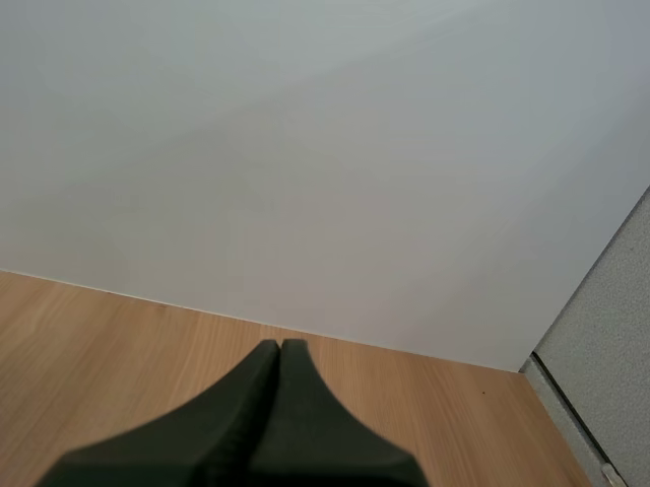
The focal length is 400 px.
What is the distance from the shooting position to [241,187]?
17.51 inches

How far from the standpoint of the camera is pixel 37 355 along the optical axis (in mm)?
404

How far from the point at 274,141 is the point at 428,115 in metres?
0.165

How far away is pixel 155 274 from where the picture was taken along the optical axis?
49.8cm

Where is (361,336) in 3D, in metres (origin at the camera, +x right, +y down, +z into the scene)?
(0.048, 0.127, 0.560)

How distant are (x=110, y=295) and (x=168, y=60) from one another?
302 mm

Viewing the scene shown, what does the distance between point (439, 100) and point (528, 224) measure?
0.651 feet

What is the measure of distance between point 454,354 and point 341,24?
46.3 cm

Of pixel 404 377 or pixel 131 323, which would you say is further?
pixel 404 377

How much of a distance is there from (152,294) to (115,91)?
251 millimetres

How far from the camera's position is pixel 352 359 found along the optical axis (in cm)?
53.1

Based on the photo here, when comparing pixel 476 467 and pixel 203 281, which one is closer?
pixel 476 467

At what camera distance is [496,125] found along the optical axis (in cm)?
42.3

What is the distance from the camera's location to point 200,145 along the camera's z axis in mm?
420

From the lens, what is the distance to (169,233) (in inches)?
18.54

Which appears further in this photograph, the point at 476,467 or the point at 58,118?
the point at 476,467

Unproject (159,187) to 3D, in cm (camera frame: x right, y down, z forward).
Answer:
(-18.9, -6.8, 44.2)

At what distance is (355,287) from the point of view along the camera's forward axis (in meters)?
0.519

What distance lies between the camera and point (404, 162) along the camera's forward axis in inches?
17.28

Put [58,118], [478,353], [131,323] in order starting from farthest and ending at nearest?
[478,353] → [131,323] → [58,118]

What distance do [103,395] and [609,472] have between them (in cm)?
56.6

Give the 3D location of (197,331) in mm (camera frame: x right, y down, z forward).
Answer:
(-164, 106, 495)

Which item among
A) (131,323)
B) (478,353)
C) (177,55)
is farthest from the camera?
(478,353)
